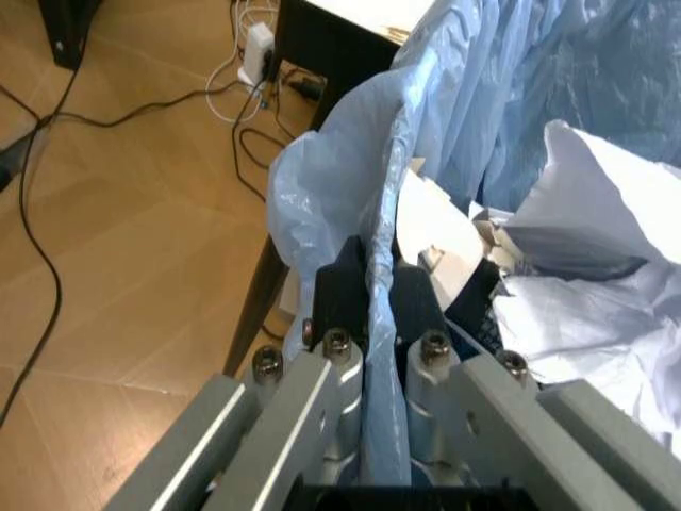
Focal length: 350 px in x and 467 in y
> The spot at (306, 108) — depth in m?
1.299 m.
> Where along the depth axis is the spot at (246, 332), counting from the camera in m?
0.616 m.
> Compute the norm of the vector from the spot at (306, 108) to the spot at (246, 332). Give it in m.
0.863 m.
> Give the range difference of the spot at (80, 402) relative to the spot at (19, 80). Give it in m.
-0.210 m.
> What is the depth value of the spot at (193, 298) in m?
0.885 m.
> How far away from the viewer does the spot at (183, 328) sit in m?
0.849 m.
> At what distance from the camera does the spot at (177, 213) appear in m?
0.957 m.
